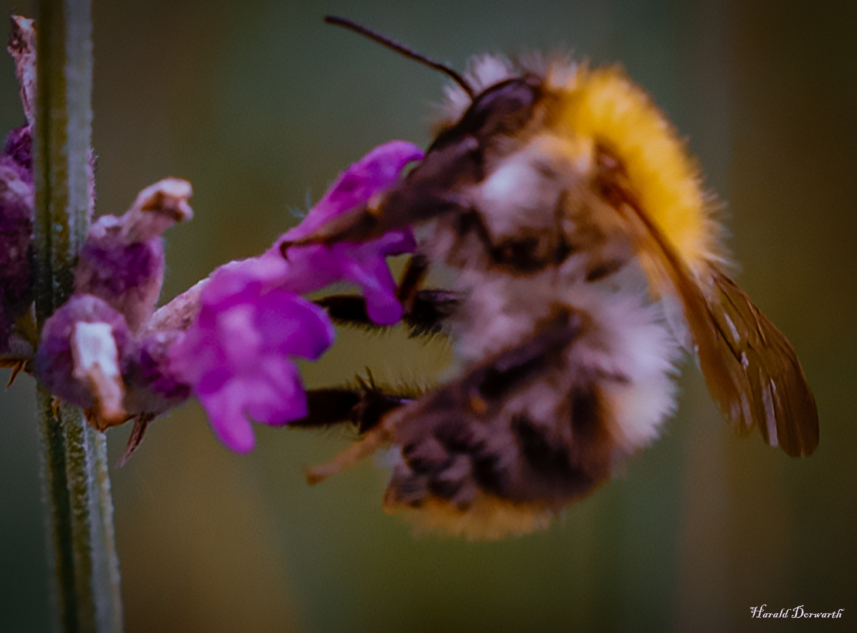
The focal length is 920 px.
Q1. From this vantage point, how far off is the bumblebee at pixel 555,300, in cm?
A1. 2.1 centimetres.

